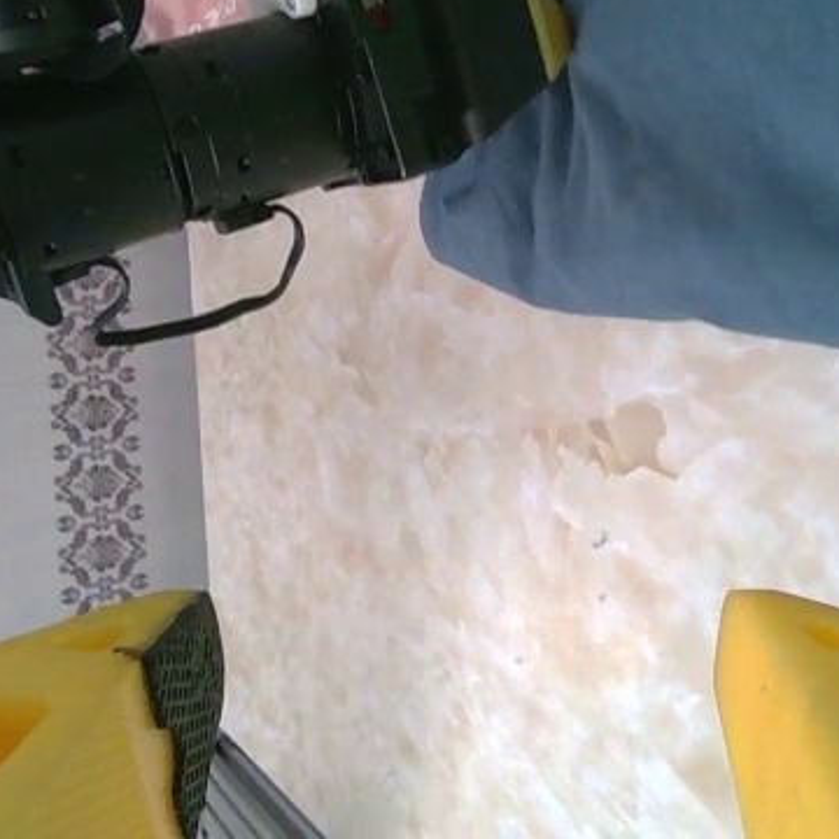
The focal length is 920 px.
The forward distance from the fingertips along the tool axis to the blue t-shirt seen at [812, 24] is 6.5in.
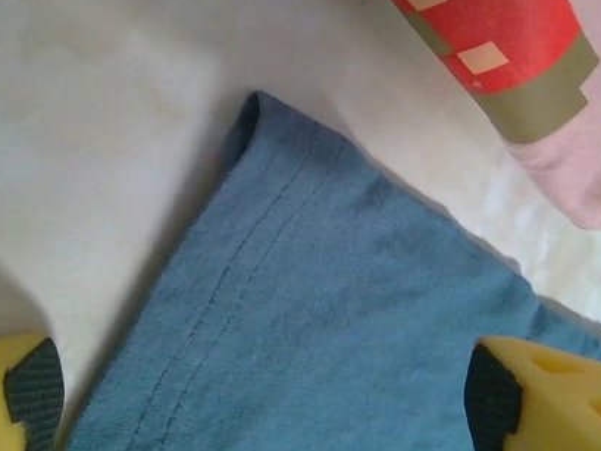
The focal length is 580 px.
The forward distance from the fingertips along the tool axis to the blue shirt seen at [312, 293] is 1.1in.
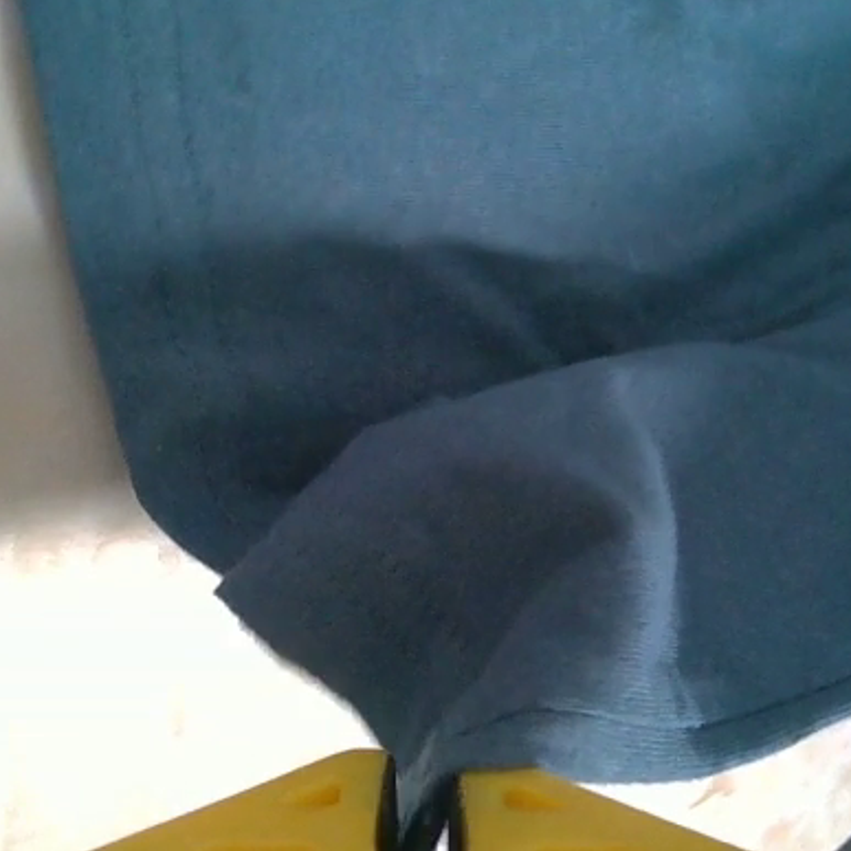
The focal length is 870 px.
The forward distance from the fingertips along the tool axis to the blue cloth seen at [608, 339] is 3.5in.
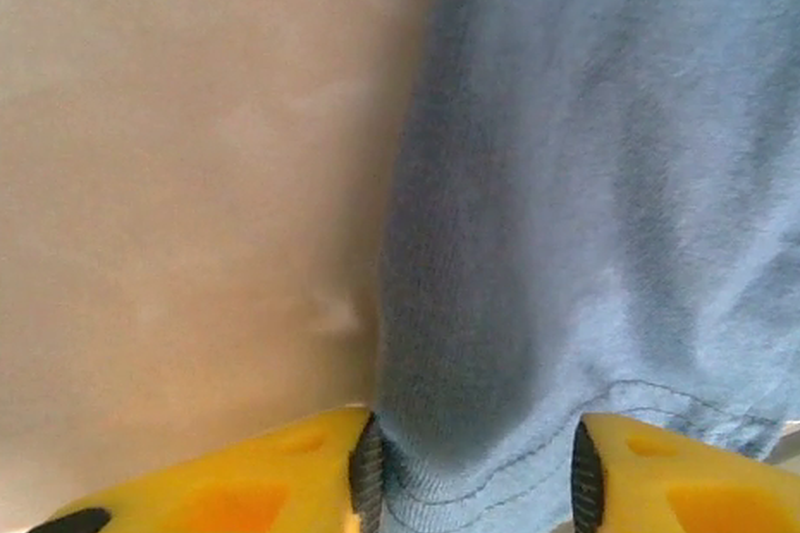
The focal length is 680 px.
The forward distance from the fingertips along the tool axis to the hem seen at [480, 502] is 0.3in.
